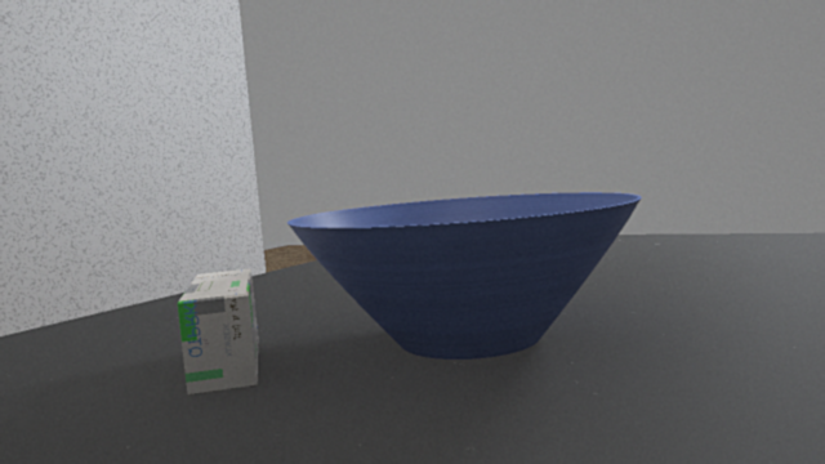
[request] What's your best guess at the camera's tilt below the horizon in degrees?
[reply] 6 degrees
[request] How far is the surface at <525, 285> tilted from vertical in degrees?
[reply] 37 degrees
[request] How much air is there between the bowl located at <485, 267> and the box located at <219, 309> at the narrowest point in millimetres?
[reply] 27 mm
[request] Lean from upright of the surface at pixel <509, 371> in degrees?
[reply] 90 degrees
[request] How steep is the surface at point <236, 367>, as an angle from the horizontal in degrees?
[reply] 90 degrees
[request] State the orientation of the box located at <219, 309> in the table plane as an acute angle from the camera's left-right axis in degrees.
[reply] 77 degrees
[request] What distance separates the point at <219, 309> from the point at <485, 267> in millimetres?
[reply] 97 mm
